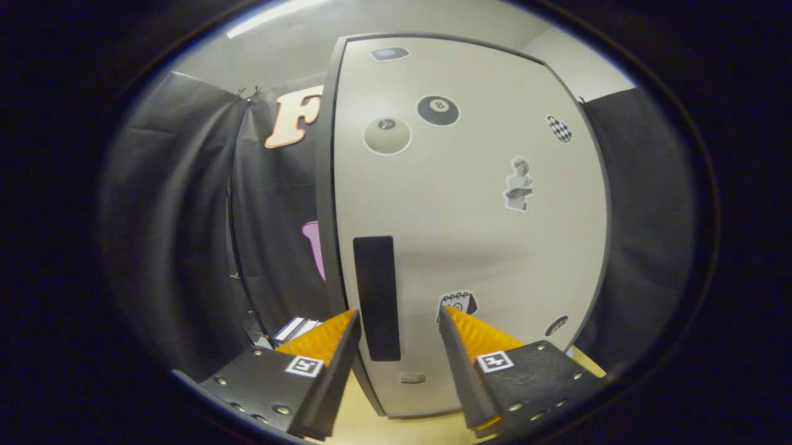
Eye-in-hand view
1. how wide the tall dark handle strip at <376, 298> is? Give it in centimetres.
Roughly 3.0 centimetres
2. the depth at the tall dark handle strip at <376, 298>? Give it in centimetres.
Roughly 15.7 centimetres
